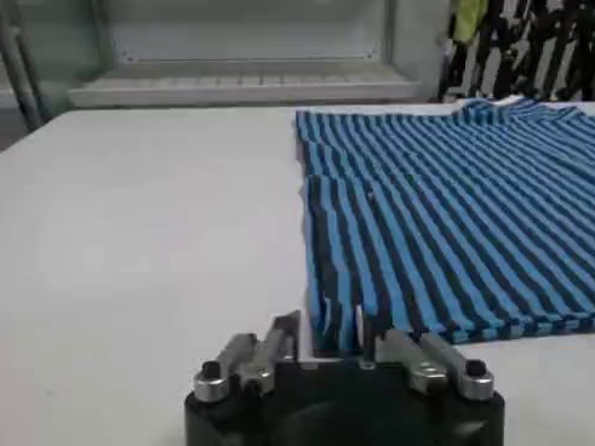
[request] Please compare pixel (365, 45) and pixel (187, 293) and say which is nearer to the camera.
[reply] pixel (187, 293)
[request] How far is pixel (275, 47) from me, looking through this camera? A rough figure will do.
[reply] ~133 cm
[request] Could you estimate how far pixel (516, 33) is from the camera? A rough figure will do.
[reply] ~105 cm
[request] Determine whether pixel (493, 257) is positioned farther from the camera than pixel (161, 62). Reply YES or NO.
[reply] NO
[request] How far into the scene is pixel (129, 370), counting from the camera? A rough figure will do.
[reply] ~20 cm
